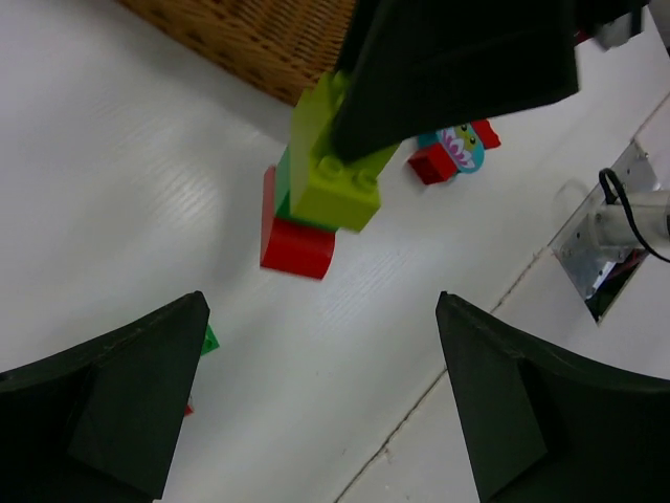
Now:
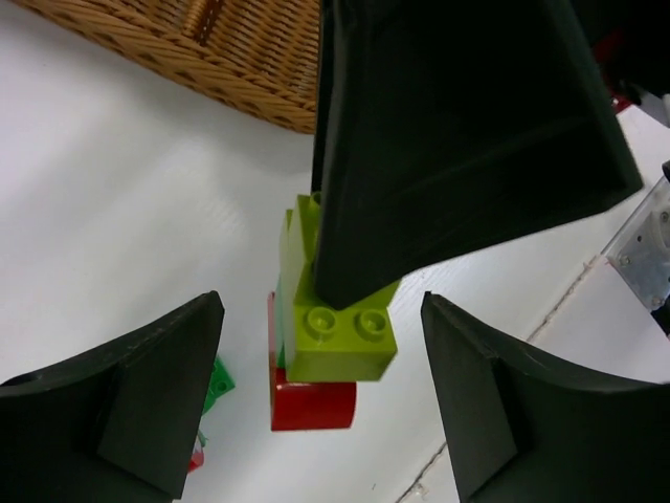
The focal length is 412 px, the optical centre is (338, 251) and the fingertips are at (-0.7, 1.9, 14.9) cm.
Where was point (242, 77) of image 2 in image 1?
[256, 40]
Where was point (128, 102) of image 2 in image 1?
[130, 56]
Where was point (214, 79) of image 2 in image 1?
[230, 38]
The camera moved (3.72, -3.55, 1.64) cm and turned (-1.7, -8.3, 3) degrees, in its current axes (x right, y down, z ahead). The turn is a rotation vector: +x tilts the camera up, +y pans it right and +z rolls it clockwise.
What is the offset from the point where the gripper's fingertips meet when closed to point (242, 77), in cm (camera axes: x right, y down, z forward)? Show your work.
Match in image 1: (256, 40)
Lens distortion: small
Corrected for the turn = (256, 40) rotated by (1.7, 8.3, -3) degrees = (305, 32)
Parallax in x = 305 - 242 = 63 px
Pixels from centre = 305 - 338 = -33 px
Depth = (focal length * move right - pixels from centre * move ahead) / parallax = (412 * 3.72 - (-33) * 1.64) / 63 = (1532.64 - (-54.12)) / 63 = 1586.76 / 63 = 25.2 cm
Right of the camera = (x - centre x) * depth / focal length = (242 - 338) * 25.2 / 412 = -5.9 cm
Down from the camera = (y - centre y) * depth / focal length = (77 - 251) * 25.2 / 412 = -10.6 cm
Offset = (right, down, depth) - fingertips = (-5.9, -10.6, 25.2) - (-0.7, 1.9, 14.9) = (-5.2, -12.5, 10.3) cm
If I closed now, would that point be between the fingertips? no
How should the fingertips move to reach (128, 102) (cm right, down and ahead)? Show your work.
Match in image 1: (130, 56)
Lens distortion: small
Corrected for the turn = (130, 56) rotated by (1.7, 8.3, -3) degrees = (188, 62)
Parallax in x = 188 - 128 = 60 px
Pixels from centre = 188 - 338 = -150 px
Depth = (focal length * move right - pixels from centre * move ahead) / parallax = (412 * 3.72 - (-150) * 1.64) / 60 = (1532.64 - (-246)) / 60 = 1778.64 / 60 = 29.6 cm
Right of the camera: about -15.3 cm
Down from the camera: about -10.9 cm
Offset = (right, down, depth) - fingertips = (-15.3, -10.9, 29.6) - (-0.7, 1.9, 14.9) = (-14.6, -12.8, 14.7) cm
If I closed now, would that point be between the fingertips? no
